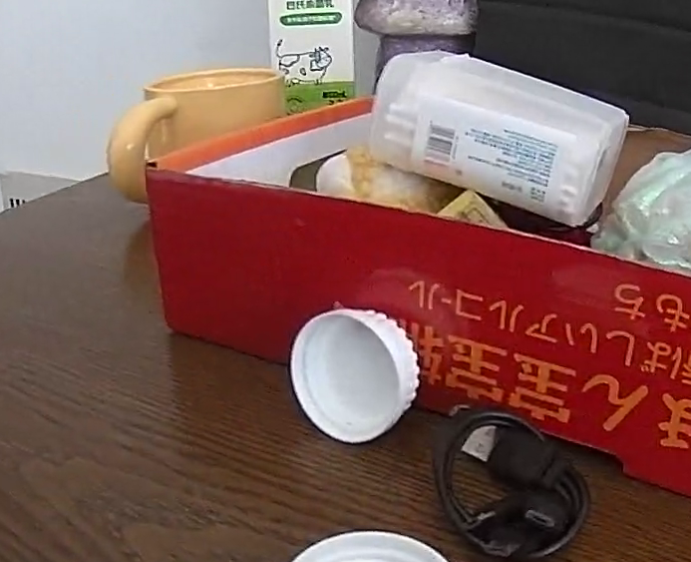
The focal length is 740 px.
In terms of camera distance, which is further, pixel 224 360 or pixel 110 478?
pixel 224 360

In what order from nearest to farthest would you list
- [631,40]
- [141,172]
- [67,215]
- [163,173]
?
[163,173], [141,172], [67,215], [631,40]

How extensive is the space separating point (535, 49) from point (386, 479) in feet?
1.489

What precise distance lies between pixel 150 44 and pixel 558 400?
895 mm

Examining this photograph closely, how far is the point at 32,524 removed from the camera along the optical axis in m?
0.196

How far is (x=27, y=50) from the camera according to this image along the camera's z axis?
112.6 centimetres

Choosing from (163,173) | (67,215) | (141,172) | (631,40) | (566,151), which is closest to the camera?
(566,151)

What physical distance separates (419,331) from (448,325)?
11 millimetres

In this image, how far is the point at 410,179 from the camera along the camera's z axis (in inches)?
11.21

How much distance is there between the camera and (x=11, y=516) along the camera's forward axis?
0.198 m

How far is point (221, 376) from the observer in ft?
0.886

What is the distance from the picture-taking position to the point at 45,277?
1.230 ft

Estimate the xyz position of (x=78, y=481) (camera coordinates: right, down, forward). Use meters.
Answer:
(-0.084, 0.059, 0.214)

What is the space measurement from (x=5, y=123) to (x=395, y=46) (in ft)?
2.898

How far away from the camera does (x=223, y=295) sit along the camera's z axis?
0.277m

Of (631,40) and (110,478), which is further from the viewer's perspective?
(631,40)

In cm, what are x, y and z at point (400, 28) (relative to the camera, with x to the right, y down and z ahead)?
(4.5, -22.0, 61.4)

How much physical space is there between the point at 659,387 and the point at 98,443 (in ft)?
0.577

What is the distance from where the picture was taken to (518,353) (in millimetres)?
215

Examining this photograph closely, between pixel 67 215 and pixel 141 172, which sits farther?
pixel 67 215

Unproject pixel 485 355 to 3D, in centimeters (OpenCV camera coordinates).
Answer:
(4.2, 2.2, 22.3)

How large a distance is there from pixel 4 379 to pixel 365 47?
51.0 cm

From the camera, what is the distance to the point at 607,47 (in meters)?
0.530
